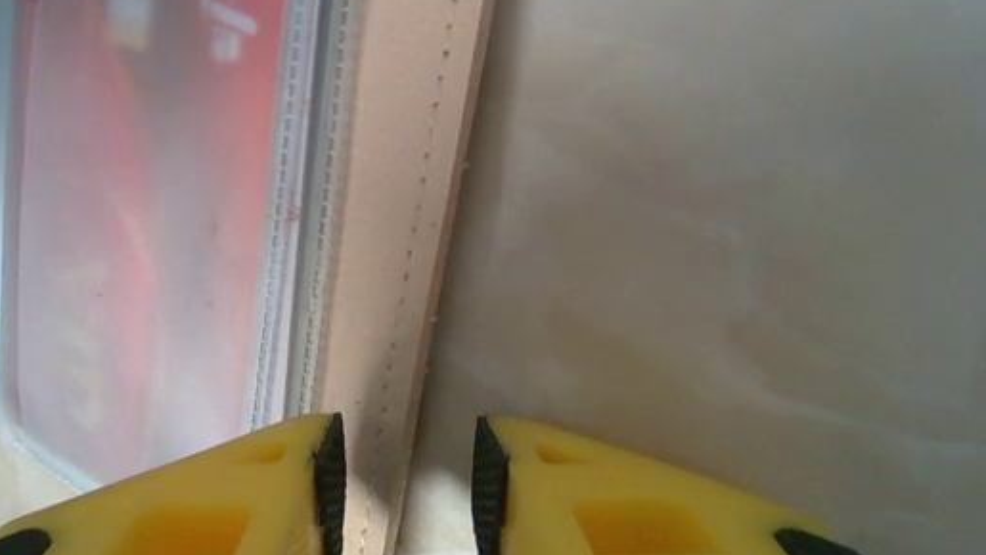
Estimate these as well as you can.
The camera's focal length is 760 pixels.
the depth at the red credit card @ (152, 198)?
4.2 in
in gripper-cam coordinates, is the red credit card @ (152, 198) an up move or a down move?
up
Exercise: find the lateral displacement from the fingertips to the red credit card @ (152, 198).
1.5 in to the left
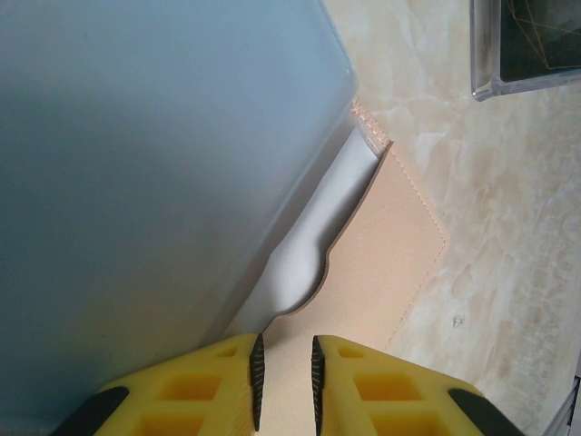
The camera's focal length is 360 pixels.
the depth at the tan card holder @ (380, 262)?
5.2 in
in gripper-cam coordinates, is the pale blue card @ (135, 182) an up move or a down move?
up
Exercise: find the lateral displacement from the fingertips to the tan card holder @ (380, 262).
1.4 in to the right
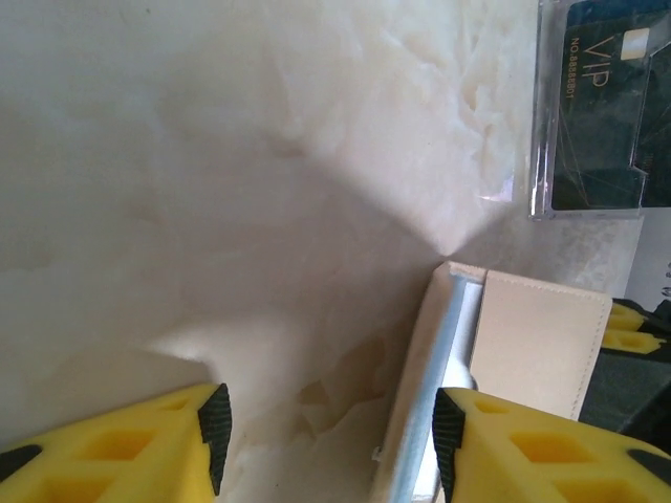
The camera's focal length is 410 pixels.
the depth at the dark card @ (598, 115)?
7.3 in
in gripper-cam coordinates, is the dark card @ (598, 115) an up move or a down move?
up
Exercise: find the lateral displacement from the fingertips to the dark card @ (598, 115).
4.8 in to the right
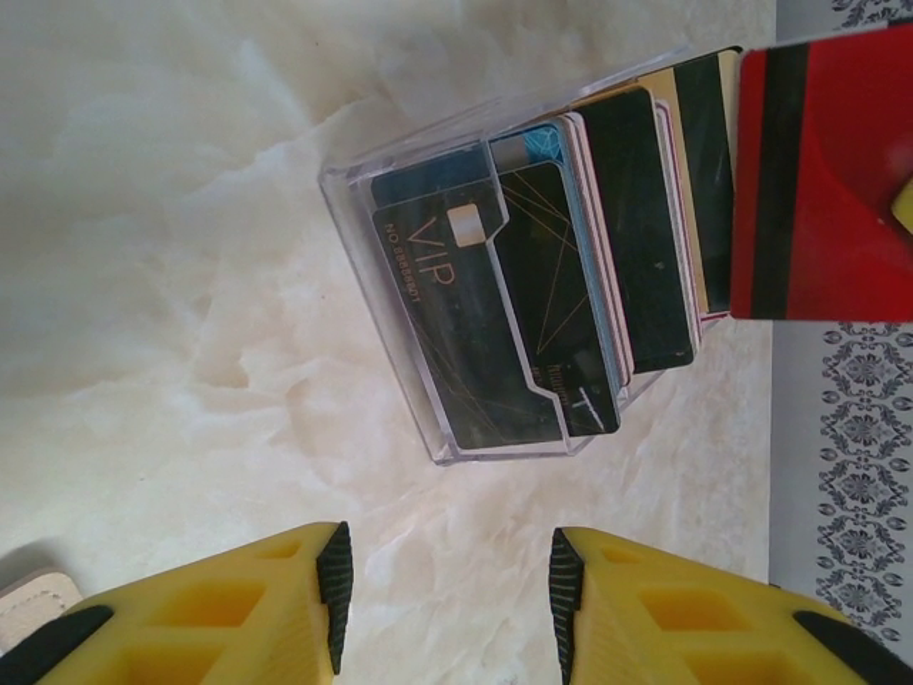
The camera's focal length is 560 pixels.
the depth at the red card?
6.6 in
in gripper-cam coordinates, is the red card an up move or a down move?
up
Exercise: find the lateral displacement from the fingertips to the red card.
4.4 in to the right
